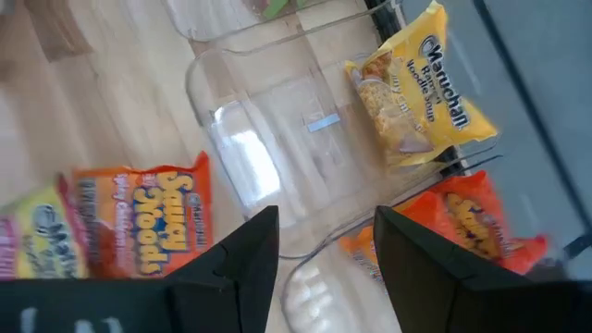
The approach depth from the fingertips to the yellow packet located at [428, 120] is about 19.7 centimetres.
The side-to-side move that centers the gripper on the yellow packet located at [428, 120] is 11.7 centimetres right.
